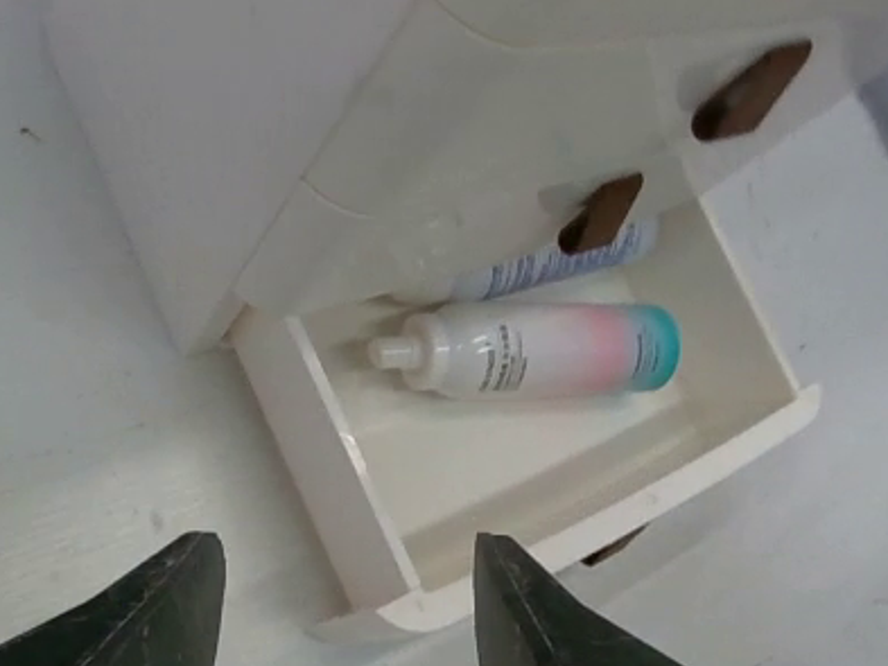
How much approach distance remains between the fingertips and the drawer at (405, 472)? 7 inches
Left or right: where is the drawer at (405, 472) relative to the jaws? Right
